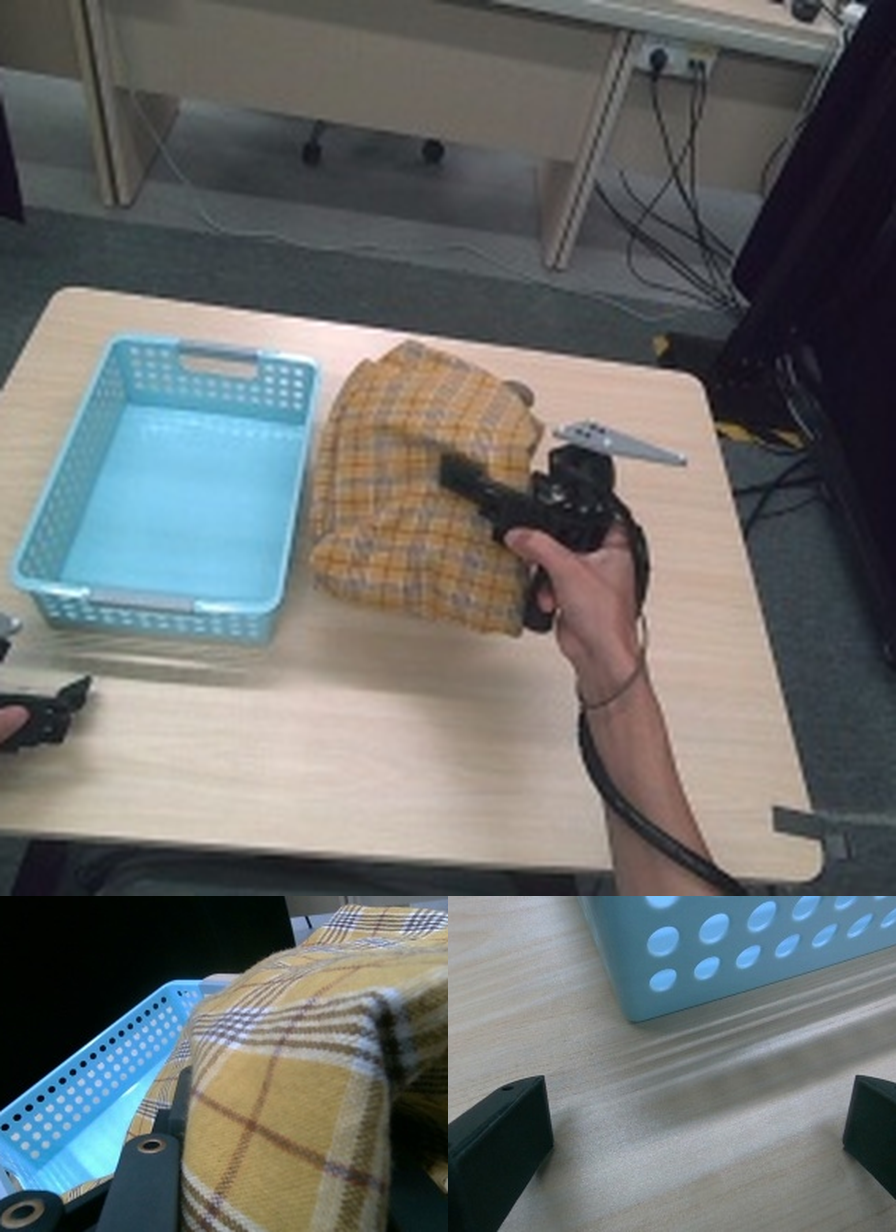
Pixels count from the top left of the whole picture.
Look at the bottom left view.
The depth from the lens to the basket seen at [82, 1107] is 41.0 cm.
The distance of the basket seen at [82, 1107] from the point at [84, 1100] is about 0.8 cm.
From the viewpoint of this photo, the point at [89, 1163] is 36.9 cm away.
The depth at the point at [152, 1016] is 45.7 cm.
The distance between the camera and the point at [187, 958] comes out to 150.1 cm.
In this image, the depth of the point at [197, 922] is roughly 150.8 cm.
